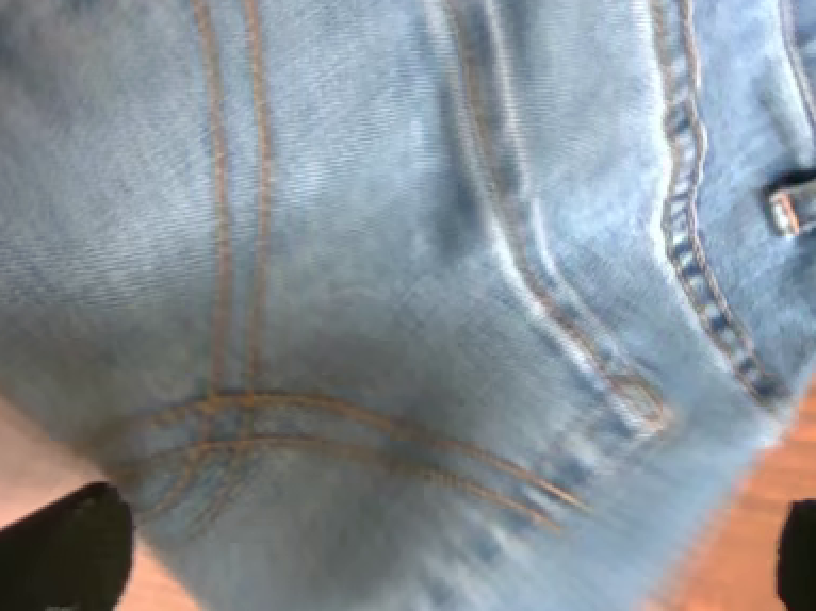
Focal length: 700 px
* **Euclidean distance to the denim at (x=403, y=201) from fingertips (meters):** 0.10
